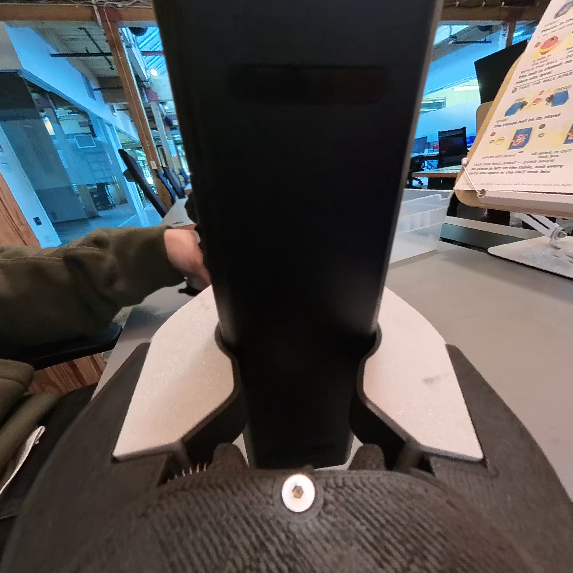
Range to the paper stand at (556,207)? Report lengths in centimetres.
The depth is 31.3 centimetres.
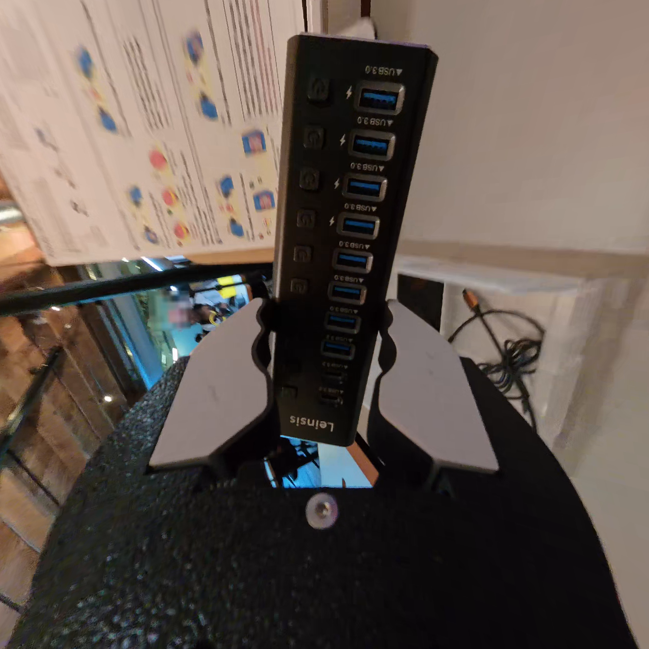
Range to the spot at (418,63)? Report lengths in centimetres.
The depth is 8.8 centimetres.
